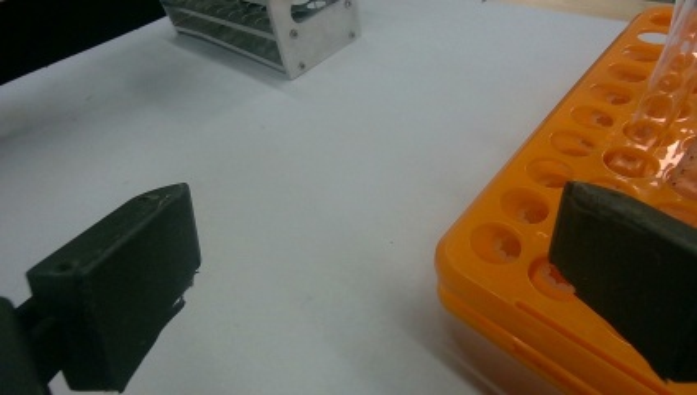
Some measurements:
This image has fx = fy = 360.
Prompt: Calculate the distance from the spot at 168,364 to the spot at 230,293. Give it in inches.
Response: 1.7 in

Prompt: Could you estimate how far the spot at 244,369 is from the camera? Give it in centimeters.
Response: 16.5 cm

